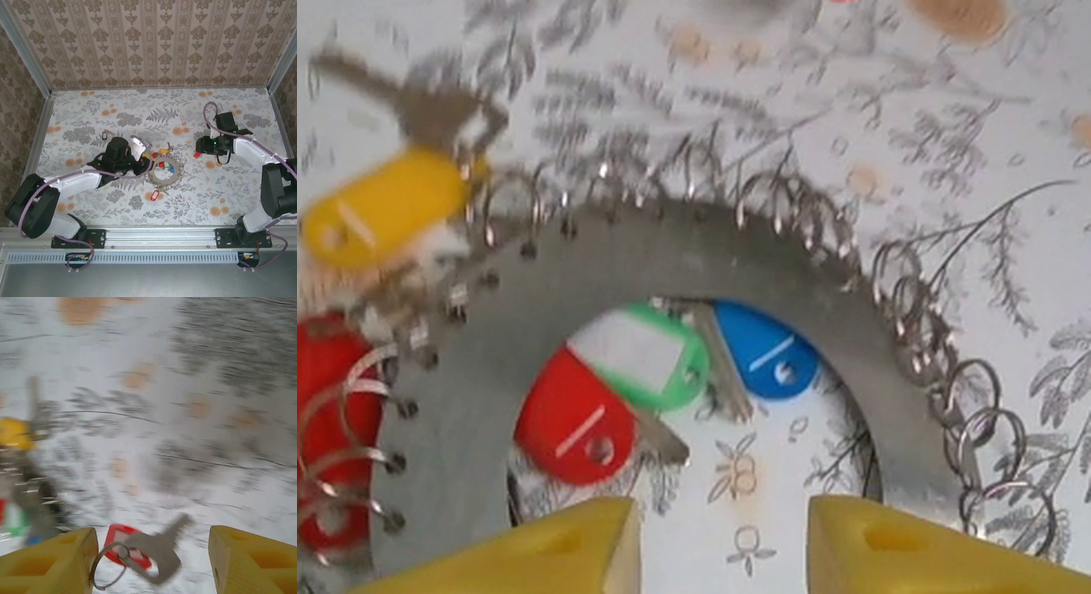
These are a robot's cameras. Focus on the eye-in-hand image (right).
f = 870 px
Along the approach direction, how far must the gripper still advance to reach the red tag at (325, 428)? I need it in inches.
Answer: 2.8 inches
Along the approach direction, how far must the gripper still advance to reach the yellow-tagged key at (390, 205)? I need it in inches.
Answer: 4.8 inches
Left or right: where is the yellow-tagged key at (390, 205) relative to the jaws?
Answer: left
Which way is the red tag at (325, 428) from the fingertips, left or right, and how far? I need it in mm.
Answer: left 81 millimeters
